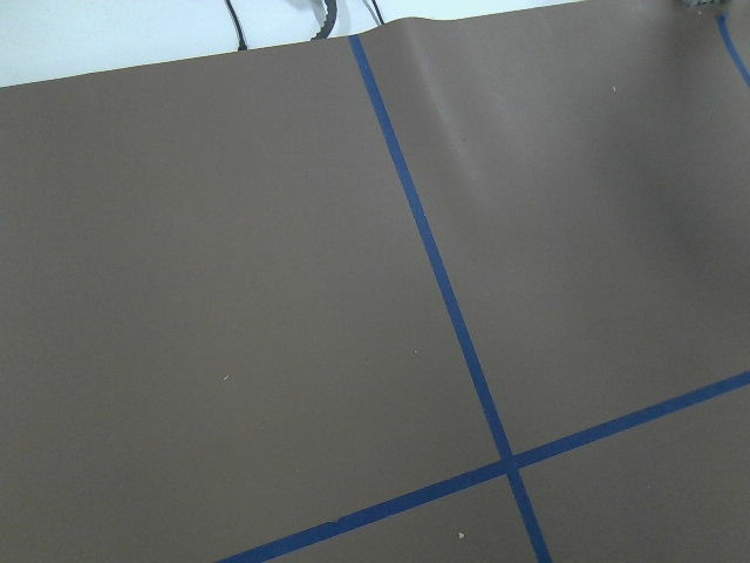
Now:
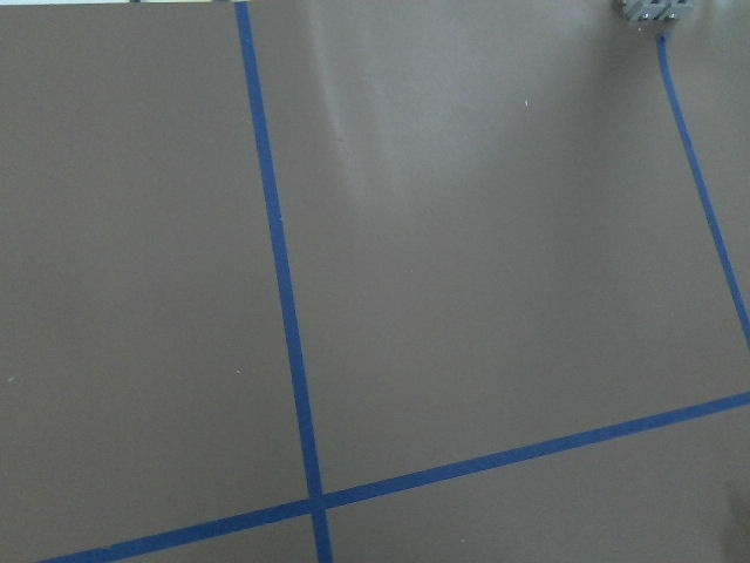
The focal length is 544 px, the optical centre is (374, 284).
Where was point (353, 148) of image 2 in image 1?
[475, 146]
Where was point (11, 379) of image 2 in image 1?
[225, 381]
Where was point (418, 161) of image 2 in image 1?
[533, 150]
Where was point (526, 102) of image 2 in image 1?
[614, 88]
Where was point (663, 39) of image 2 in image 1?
[723, 18]
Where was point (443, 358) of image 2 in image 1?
[592, 320]
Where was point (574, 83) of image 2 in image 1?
[651, 67]
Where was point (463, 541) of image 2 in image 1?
[646, 485]
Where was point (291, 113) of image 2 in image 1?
[417, 123]
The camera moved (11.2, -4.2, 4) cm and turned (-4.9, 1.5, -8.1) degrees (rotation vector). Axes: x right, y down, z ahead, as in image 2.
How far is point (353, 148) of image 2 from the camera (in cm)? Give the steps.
Same point in image 1: (475, 146)
Lens distortion: small
Corrected for the turn = (475, 146) rotated by (4.9, -1.5, 8.1) degrees = (485, 111)
Parallax in x = 485 - 353 = 132 px
Pixels from centre = 485 - 374 = 111 px
Depth = (focal length * move right - pixels from centre * move ahead) / parallax = (544 * 11.2 - 111 * 4) / 132 = (6092.8 - 444) / 132 = 5648.8 / 132 = 42.8 cm
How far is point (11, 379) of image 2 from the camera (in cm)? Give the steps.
Same point in image 1: (225, 381)
Lens distortion: small
Corrected for the turn = (225, 381) rotated by (4.9, -1.5, 8.1) degrees = (202, 312)
Parallax in x = 202 - 11 = 191 px
Pixels from centre = 202 - 374 = -172 px
Depth = (focal length * move right - pixels from centre * move ahead) / parallax = (544 * 11.2 - (-172) * 4) / 191 = (6092.8 - (-688)) / 191 = 6780.8 / 191 = 35.5 cm
